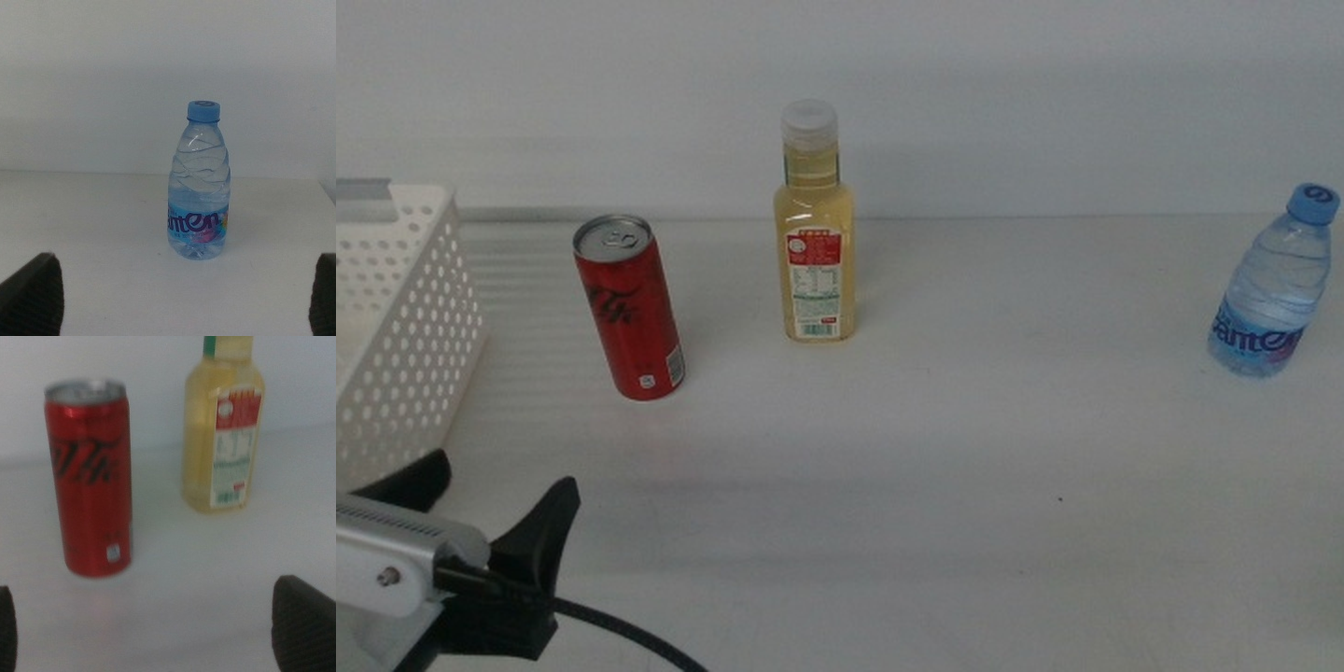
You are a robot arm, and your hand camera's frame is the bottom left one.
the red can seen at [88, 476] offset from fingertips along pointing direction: 17.1 centimetres.
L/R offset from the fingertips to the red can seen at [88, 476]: 3.3 centimetres left.
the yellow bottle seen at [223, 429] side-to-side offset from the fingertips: 7.7 centimetres right.
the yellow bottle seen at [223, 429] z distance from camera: 37.4 centimetres.
